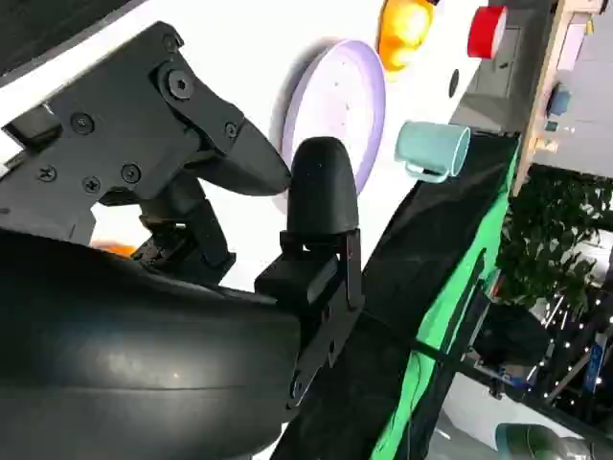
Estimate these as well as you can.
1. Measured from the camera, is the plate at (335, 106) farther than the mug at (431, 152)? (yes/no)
No.
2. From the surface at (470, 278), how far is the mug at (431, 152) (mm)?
About 646 mm.
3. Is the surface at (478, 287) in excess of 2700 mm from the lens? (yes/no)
No.
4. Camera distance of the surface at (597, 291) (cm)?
About 427.6 cm.
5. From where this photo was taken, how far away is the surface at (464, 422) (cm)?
About 161.3 cm.
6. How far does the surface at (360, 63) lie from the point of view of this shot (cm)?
About 41.1 cm.
